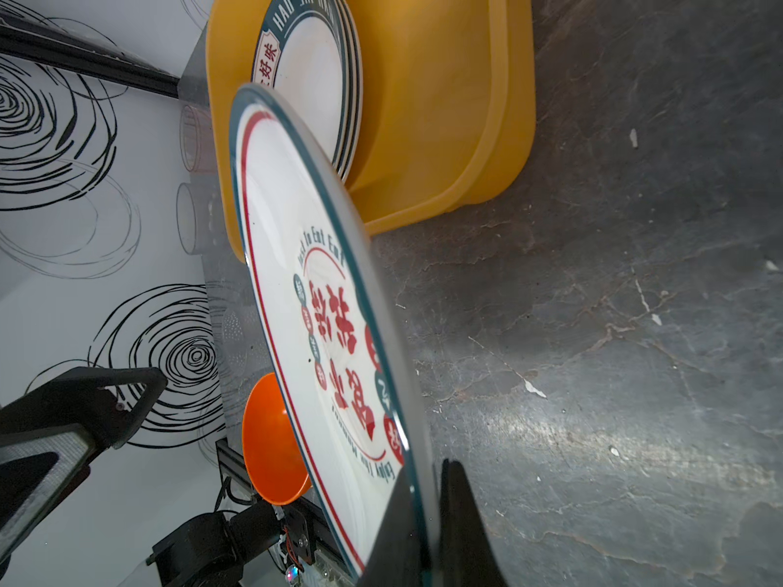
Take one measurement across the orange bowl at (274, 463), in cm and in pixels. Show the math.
Actual size ≈ 10.9 cm
Edge pixels: (251, 392), (288, 503)
Size in the image = √((288 - 251)² + (503 - 392)²) = 117 px
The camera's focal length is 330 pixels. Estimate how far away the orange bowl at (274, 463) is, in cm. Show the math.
Distance from the camera = focal length · actual size / size in the image = 330 · 10.9 / 117 = 30.7 cm
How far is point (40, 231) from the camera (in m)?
0.57
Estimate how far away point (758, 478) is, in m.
0.15
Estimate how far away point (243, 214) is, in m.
0.19
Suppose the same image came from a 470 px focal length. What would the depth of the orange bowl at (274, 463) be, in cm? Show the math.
Distance from the camera = focal length · actual size / size in the image = 470 · 10.9 / 117 = 43.8 cm
